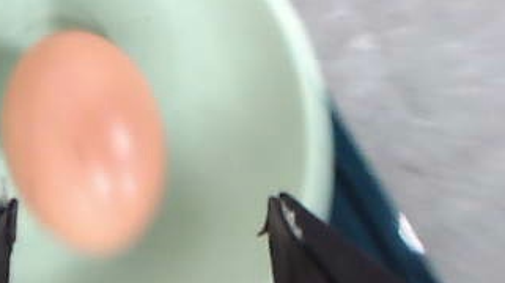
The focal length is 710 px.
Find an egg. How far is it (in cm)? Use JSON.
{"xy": [82, 132], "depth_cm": 19.5}
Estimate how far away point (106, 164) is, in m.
0.195
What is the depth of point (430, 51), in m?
0.268
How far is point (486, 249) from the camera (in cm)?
25.6
